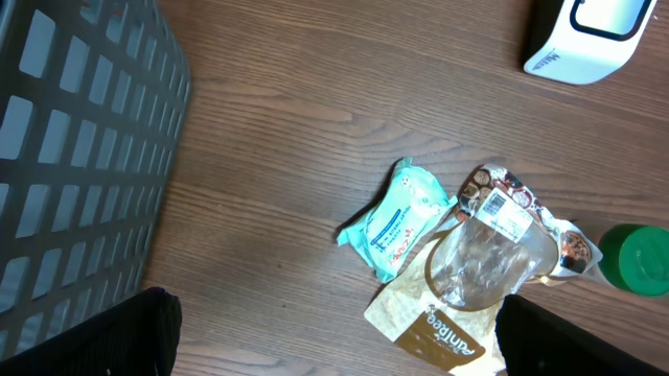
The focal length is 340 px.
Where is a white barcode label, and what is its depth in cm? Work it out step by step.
Position in the image: (500, 213)
Edges: (484, 201), (526, 230)
Apparent size = √((526 - 484)² + (230 - 201)²) = 51 px
Real size ≈ 5.0 cm
Depth = focal length × real size / apparent size = 340 × 5.0 / 51 = 33.3 cm
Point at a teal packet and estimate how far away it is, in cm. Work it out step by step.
Position in the image: (382, 235)
Edges: (363, 259), (433, 175)
Apparent size = √((433 - 363)² + (259 - 175)²) = 109 px
Real size ≈ 11.7 cm
Depth = focal length × real size / apparent size = 340 × 11.7 / 109 = 36.5 cm
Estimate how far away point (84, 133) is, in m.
0.19
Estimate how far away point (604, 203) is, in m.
0.41
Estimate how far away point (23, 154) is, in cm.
15.0
